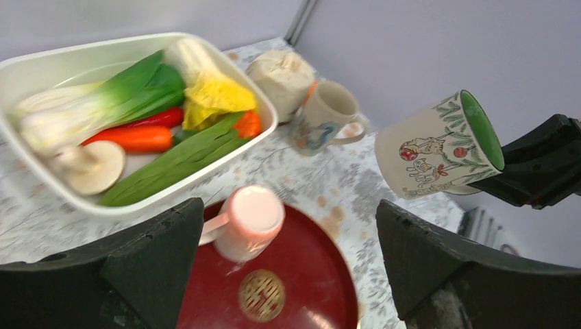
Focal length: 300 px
Pushing the tray at pixel [85, 63] rightward: does that bring it nearer the image centre?
1. no
2. yes
Answer:
2.
Compared with panning right, does panning the camera left carry more or less chance of the mug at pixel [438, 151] blocking the middle of the view?
1. more
2. less
Answer:
2.
If the photo were rotated a quarter turn clockwise, would the mug end up nearer the bottom or top?
1. bottom
2. top
Answer:
1.
